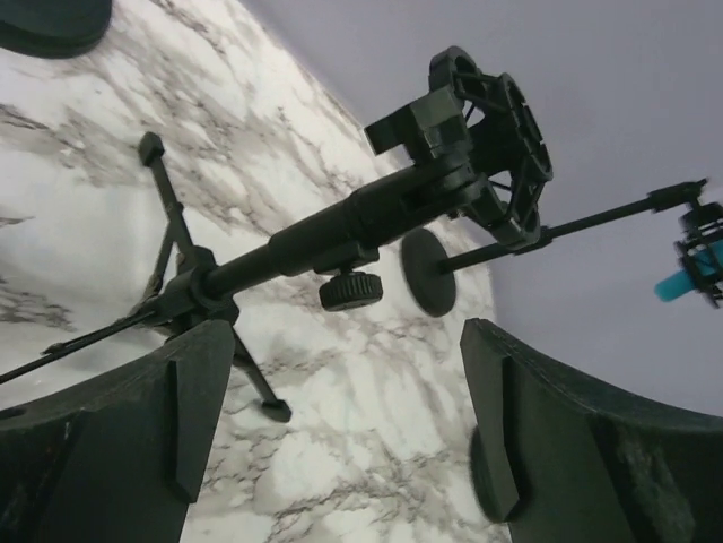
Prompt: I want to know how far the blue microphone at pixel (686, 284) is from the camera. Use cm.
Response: Its depth is about 38.5 centimetres.

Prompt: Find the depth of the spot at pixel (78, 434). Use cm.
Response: It's roughly 7.0 centimetres from the lens.

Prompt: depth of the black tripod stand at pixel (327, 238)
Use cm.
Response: Around 15.0 centimetres.

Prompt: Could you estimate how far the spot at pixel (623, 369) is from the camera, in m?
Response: Looks like 0.591 metres.

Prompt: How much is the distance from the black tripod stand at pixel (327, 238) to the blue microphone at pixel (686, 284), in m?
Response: About 0.378 metres.

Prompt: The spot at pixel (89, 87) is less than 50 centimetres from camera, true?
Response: Yes.

